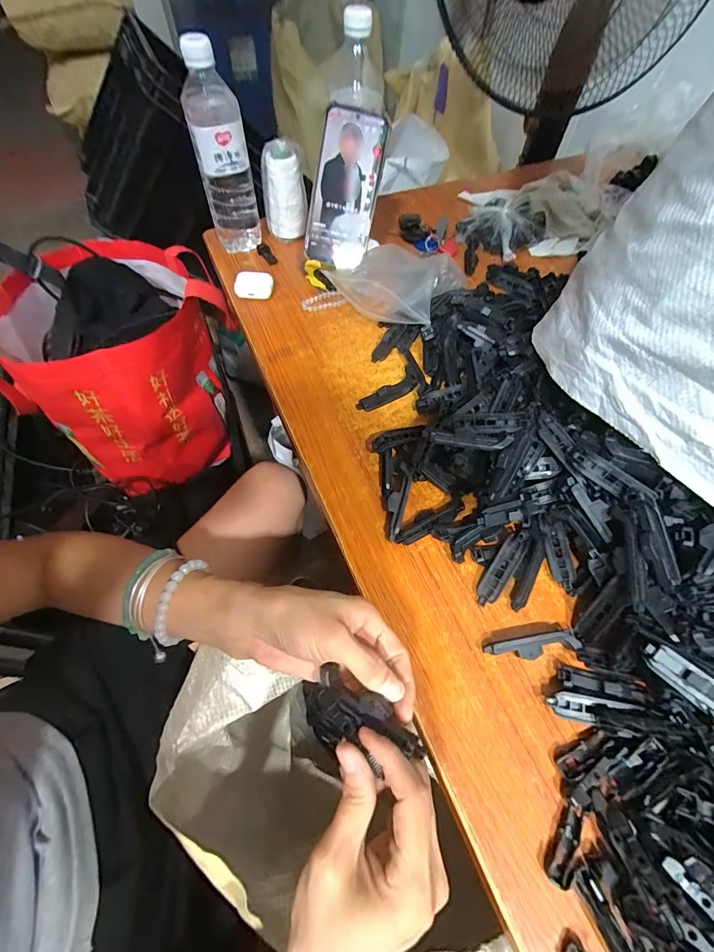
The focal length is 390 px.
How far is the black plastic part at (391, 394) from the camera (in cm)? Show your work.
Endpoints: (356, 408), (417, 381)
Real size ≈ 7.6 cm
Apparent size = √((417 − 356)² + (408 − 381)²) = 67 px
Depth = focal length × real size ÷ apparent size = 390 × 7.6 ÷ 67 = 44.2 cm
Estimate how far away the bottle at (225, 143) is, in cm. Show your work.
Endpoints: (190, 32), (249, 252)
Real size ≈ 29.1 cm
Apparent size = √((249 − 190)² + (252 − 32)²) = 228 px
Depth = focal length × real size ÷ apparent size = 390 × 29.1 ÷ 228 = 49.8 cm
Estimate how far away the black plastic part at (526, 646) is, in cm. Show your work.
Endpoints: (486, 653), (575, 637)
Real size ≈ 7.1 cm
Apparent size = √((575 − 486)² + (653 − 637)²) = 90 px
Depth = focal length × real size ÷ apparent size = 390 × 7.1 ÷ 90 = 30.8 cm
